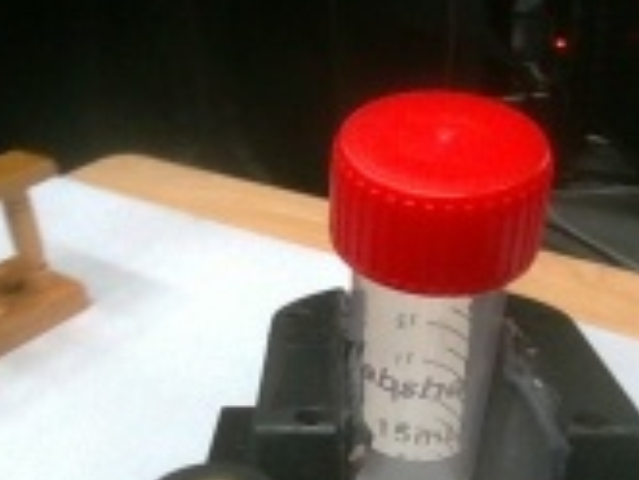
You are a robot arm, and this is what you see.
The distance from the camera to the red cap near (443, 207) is 6.0 cm.
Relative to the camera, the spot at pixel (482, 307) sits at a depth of 7.1 cm.
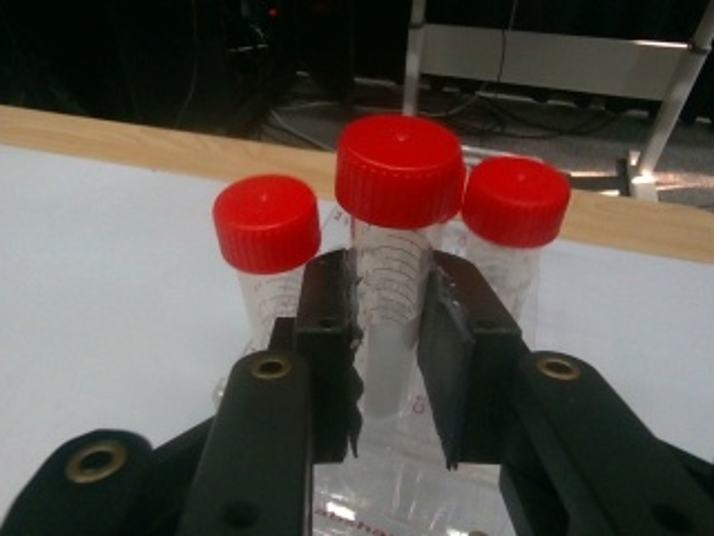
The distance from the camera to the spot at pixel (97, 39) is 132.0 cm.
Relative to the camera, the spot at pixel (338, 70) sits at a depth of 160.6 cm.
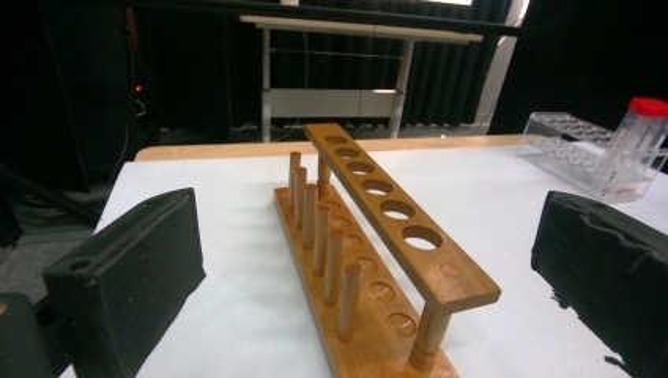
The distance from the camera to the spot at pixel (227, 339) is 21.9 cm.
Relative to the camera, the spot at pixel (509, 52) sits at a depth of 260.6 cm.
